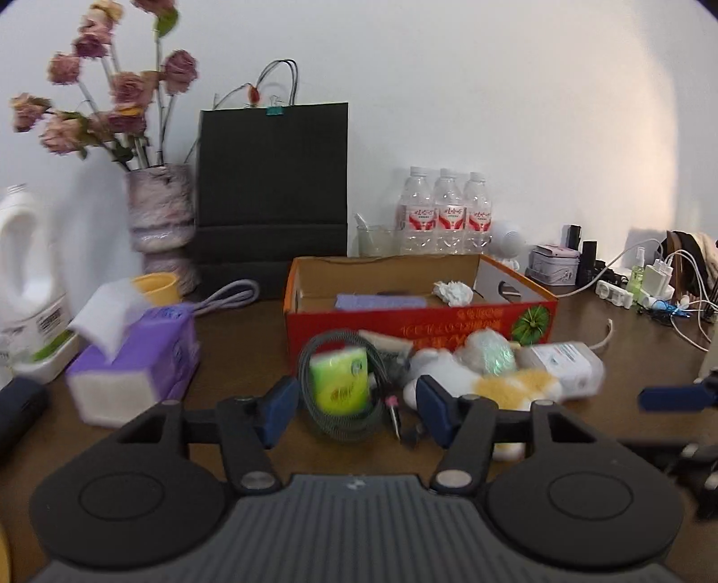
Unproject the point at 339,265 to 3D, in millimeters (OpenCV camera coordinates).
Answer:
(-28, -57, 547)

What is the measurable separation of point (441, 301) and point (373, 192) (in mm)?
262

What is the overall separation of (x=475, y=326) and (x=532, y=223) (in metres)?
0.494

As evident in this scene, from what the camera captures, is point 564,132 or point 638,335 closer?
point 638,335

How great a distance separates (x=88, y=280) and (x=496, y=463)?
0.869 meters

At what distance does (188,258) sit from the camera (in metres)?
0.551

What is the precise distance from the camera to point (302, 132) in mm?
489

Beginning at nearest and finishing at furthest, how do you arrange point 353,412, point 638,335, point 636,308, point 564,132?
point 353,412
point 638,335
point 636,308
point 564,132

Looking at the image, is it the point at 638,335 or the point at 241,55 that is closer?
the point at 638,335

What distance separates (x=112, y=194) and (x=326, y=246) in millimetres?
506

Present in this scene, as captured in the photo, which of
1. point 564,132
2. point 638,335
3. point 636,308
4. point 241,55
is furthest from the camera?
point 564,132

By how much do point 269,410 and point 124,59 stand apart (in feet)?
2.663

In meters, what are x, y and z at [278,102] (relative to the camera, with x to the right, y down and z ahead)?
(-0.148, -0.371, 0.536)

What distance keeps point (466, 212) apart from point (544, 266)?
241 mm

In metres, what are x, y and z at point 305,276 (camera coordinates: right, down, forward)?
(-0.085, -0.039, 0.547)

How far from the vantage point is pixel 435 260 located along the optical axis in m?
0.570

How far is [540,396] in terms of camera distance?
24.2 cm

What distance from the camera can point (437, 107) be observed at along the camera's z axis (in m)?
0.590

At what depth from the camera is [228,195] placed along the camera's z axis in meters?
0.503

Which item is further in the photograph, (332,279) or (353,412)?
(332,279)

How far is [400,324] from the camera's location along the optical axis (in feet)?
1.127

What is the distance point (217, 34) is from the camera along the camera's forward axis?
47.3 centimetres

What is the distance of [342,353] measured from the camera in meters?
0.269
